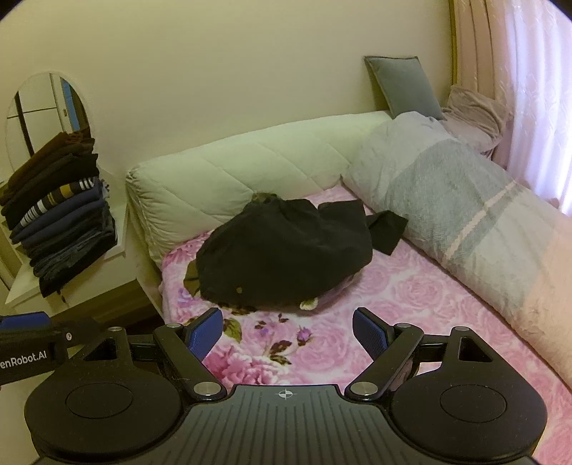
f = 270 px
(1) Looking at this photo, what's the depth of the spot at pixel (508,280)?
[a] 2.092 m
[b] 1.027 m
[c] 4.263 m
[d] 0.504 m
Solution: [d] 0.504 m
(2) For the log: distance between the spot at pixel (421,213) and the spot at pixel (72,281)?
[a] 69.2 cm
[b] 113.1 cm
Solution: [b] 113.1 cm
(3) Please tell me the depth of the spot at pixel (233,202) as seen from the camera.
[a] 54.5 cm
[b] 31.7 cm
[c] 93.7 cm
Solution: [c] 93.7 cm
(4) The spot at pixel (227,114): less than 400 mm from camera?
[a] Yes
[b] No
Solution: [b] No
